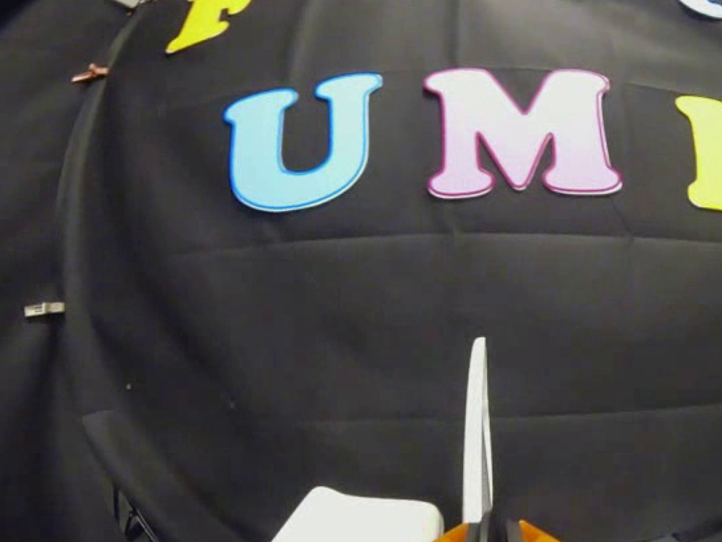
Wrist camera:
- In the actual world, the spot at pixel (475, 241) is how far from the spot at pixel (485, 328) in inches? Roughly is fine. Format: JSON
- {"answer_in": 8}
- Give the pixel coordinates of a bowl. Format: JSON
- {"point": null}
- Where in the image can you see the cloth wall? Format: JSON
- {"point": [486, 310]}
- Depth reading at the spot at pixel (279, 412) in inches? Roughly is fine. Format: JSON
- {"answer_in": 37}
